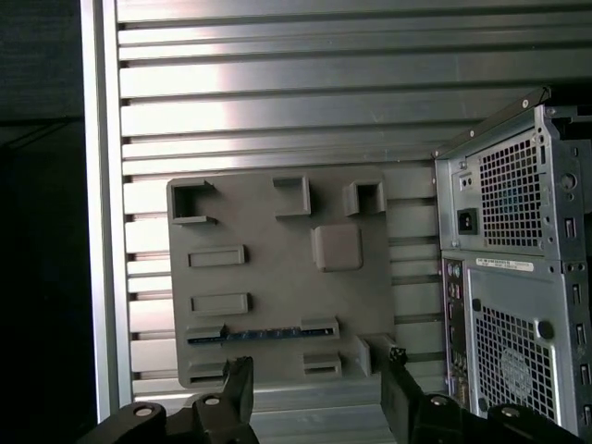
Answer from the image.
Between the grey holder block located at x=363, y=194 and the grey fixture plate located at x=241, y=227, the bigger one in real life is the grey fixture plate.
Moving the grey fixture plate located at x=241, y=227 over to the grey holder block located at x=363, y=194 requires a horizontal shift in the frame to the right.
